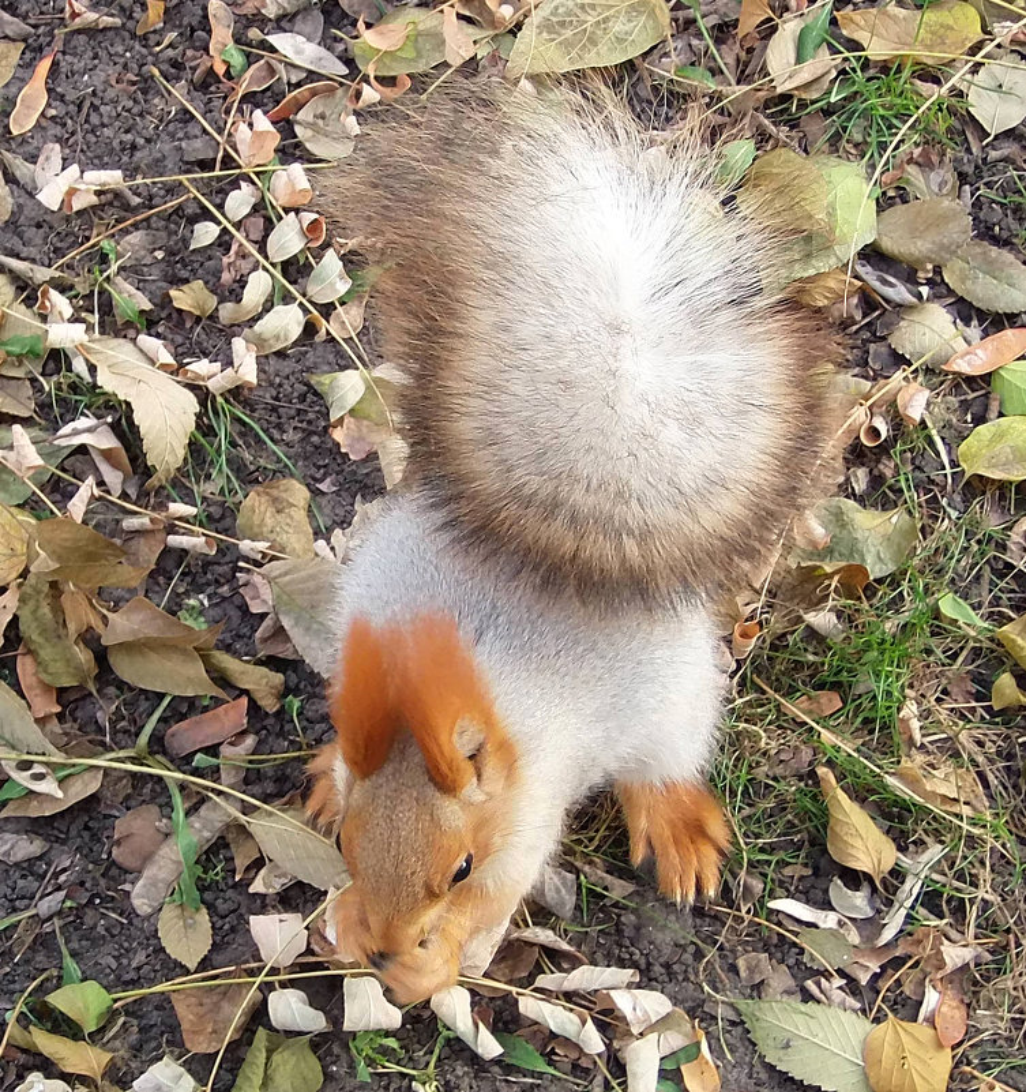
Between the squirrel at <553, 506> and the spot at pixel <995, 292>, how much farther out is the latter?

16.5 cm.

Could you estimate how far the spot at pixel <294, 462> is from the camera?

58.4 cm.

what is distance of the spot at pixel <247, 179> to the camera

61.1 cm.

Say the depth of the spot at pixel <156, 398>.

57.4 cm.

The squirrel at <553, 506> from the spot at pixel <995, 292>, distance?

23.7 cm.

